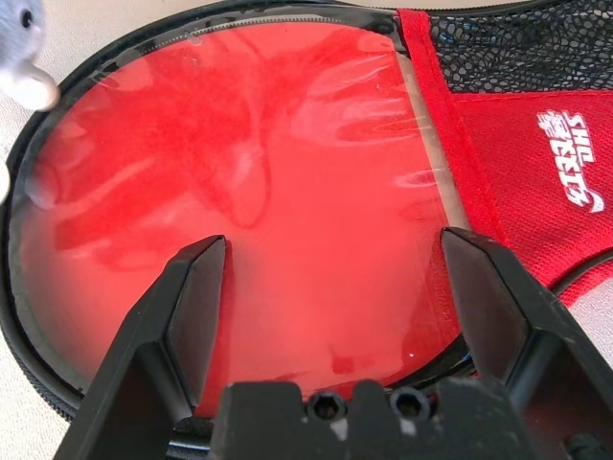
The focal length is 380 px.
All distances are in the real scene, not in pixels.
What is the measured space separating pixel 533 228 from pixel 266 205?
0.311 feet

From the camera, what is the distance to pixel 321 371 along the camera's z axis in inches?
4.67

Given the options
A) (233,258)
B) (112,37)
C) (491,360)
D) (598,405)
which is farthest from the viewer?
(112,37)

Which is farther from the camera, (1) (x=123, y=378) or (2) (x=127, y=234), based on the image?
(2) (x=127, y=234)

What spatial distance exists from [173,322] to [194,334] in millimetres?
13

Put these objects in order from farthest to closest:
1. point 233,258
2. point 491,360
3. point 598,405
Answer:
point 233,258
point 491,360
point 598,405

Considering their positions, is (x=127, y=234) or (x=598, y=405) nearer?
(x=598, y=405)

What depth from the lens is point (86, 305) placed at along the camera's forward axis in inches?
5.06

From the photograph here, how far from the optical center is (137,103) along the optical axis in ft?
0.527

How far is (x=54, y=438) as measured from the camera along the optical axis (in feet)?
0.396

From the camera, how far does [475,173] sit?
5.53 inches

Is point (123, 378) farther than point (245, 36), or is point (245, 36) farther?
point (245, 36)

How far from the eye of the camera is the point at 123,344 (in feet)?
0.247

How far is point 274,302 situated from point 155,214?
56mm

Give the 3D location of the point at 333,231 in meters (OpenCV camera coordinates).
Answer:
(0.010, 0.000, 0.137)

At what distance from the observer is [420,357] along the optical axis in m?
0.118

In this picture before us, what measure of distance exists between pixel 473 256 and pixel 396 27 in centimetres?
11.9

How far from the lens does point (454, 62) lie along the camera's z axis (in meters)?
0.161

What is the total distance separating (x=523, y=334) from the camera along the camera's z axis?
75 mm

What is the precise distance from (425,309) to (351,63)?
10.8cm

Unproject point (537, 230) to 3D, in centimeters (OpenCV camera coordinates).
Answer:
(8.0, 0.0, 13.1)

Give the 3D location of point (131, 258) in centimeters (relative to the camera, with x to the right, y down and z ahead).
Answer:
(-6.3, 1.0, 13.4)

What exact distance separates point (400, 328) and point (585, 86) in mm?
129
